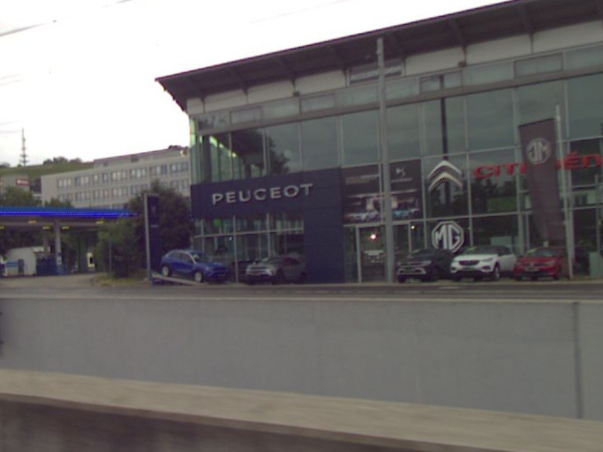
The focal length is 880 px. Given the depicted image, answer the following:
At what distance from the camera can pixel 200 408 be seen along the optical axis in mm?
13479

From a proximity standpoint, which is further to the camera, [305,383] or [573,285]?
[573,285]

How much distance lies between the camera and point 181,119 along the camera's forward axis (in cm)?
5327

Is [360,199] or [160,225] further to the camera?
[160,225]

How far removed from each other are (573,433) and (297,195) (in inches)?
1511

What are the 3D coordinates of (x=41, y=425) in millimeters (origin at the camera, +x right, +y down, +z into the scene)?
(-4667, 3509, 15237)

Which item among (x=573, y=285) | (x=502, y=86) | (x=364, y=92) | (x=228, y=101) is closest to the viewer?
(x=573, y=285)

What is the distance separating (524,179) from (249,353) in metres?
28.3

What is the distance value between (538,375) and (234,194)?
40.4m

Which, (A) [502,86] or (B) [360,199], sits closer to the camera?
(A) [502,86]

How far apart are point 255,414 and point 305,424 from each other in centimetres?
84

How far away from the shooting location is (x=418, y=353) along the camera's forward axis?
1183 cm

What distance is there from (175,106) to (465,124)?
55.8 feet

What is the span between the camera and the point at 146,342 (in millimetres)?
14025

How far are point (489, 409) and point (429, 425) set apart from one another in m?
0.79

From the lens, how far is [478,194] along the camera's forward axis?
148 feet

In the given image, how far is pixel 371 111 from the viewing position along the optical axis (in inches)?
1847

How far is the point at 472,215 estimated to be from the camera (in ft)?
147

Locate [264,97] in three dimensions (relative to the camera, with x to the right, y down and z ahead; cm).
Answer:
(-216, -693, 5000)

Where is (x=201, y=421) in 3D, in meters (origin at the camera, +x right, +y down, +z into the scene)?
(-1.54, 2.94, 13.51)

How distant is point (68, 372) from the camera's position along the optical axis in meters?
14.9

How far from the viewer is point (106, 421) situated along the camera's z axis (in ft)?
47.4

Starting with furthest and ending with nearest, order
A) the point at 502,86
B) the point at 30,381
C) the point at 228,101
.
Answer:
the point at 228,101, the point at 502,86, the point at 30,381
